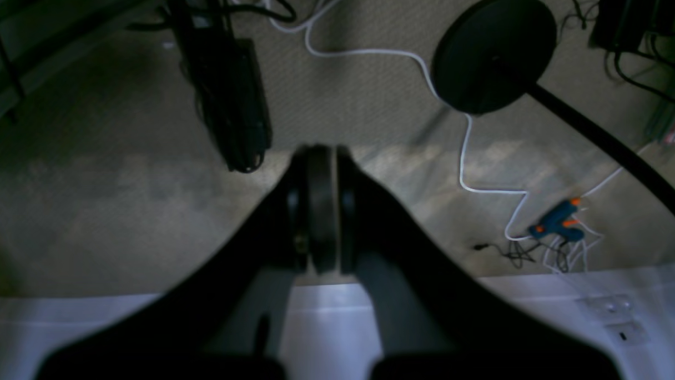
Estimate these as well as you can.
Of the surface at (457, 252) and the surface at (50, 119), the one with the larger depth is the surface at (457, 252).
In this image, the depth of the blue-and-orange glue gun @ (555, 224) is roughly 96.5 cm.
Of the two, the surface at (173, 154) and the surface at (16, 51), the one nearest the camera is the surface at (16, 51).
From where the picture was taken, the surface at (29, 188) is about 68.5 cm away.
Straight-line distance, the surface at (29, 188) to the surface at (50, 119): 22.5 cm.
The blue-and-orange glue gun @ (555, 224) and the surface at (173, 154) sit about 110.8 cm from each other.
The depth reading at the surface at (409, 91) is 63.3 cm.
